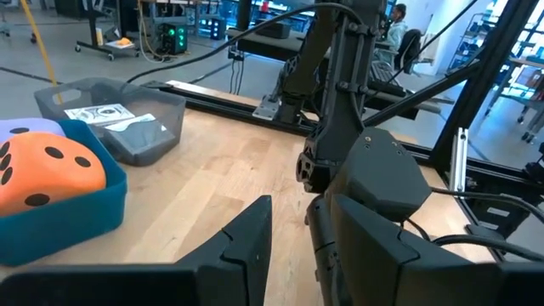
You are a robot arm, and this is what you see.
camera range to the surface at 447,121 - 60 centimeters
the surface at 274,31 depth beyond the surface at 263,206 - 92 centimeters
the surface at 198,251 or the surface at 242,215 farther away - the surface at 242,215
